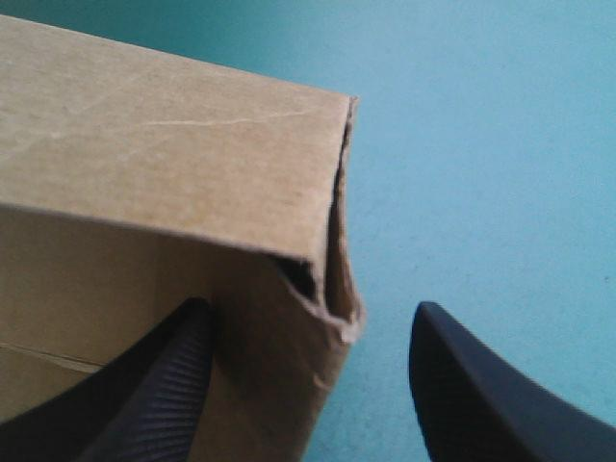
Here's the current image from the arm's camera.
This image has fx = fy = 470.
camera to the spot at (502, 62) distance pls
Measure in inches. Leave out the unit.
12.3
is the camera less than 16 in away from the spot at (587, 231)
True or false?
True
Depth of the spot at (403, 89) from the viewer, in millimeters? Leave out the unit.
304
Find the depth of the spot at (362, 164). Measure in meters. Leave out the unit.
0.292
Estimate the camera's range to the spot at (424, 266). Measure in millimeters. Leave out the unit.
283
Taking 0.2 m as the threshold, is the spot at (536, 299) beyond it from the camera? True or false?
True
